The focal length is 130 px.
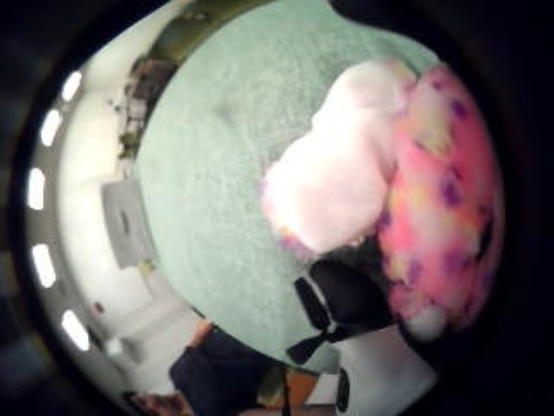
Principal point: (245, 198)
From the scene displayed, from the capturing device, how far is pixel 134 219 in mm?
410

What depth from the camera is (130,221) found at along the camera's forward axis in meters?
0.40

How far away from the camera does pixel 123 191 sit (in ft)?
1.28

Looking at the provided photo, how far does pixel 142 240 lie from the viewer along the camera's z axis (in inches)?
16.54

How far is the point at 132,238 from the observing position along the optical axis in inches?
15.46

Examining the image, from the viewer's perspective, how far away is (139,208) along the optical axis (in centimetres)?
43.3
